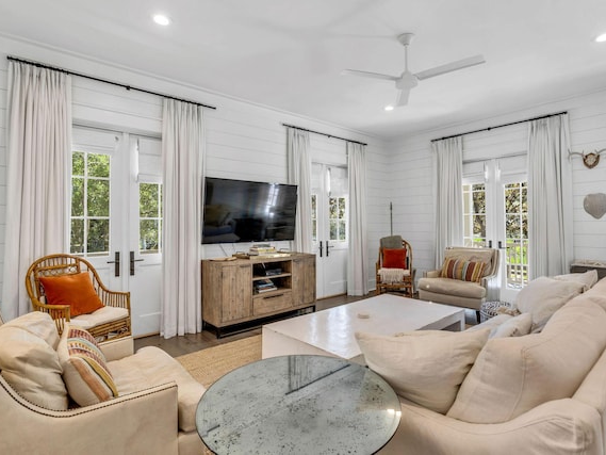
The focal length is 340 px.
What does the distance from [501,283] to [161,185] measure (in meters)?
4.92

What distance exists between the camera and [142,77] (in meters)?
3.77

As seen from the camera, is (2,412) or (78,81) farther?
(78,81)

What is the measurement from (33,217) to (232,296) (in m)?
1.98

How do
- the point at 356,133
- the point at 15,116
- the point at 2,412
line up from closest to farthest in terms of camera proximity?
the point at 2,412, the point at 15,116, the point at 356,133

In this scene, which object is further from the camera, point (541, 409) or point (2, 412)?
point (2, 412)

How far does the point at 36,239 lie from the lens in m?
3.13

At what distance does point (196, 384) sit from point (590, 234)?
4.87 meters

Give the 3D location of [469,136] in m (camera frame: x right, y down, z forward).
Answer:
(2.69, -1.46, 5.36)

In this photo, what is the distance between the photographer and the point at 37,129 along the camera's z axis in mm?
3145

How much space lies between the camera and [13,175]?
3.03 meters

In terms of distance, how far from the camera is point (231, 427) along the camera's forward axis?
1.09 m

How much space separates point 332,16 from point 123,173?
2.69 metres

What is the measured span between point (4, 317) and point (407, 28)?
418 cm

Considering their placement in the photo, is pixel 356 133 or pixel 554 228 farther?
pixel 356 133

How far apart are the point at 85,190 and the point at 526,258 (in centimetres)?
563

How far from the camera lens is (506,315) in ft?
8.88

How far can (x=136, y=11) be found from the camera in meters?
2.68

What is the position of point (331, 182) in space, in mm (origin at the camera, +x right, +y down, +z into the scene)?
(496, -759, 5722)

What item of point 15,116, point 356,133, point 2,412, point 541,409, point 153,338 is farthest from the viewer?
point 356,133

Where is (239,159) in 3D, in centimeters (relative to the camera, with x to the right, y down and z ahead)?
(-84, -90, 450)

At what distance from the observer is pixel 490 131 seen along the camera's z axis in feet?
16.8

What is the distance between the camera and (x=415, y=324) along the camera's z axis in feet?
8.87
